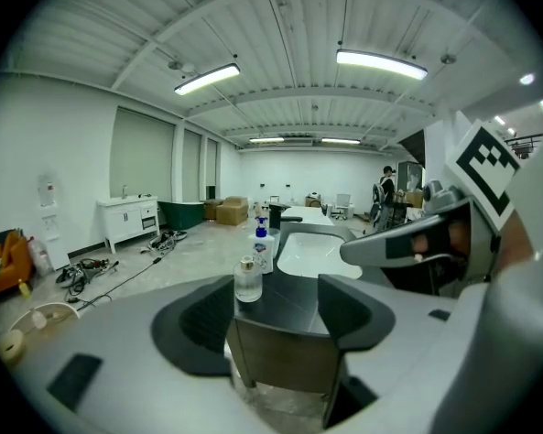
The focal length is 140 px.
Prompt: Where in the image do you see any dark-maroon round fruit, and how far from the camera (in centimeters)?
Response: no dark-maroon round fruit in view

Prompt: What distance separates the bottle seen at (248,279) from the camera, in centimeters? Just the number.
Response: 27

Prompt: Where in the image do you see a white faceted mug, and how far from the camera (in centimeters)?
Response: not in view

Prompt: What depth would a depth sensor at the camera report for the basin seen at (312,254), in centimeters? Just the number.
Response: 68

